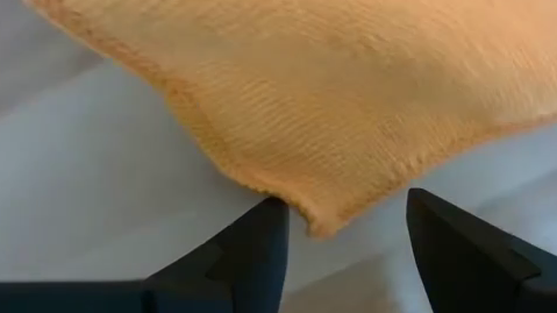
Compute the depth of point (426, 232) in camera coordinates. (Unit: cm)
9.0 centimeters
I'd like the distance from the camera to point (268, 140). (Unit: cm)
9.4 centimeters
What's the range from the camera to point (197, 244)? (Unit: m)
0.115 meters
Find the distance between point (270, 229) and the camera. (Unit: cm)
8.1 centimeters
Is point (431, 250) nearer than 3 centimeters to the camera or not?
nope
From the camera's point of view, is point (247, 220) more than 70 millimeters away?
yep
